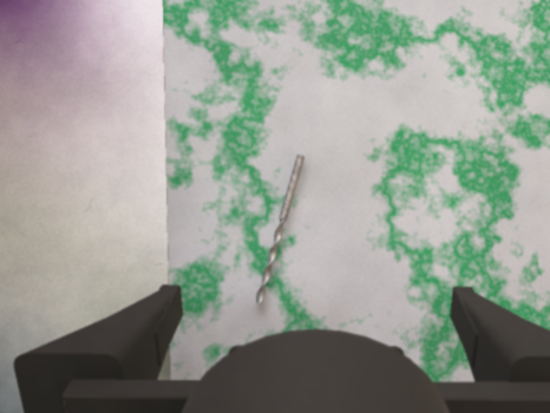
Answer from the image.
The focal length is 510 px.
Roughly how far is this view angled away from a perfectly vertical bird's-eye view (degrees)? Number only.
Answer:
7
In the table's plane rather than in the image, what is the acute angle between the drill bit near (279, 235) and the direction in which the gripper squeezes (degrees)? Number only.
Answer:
75
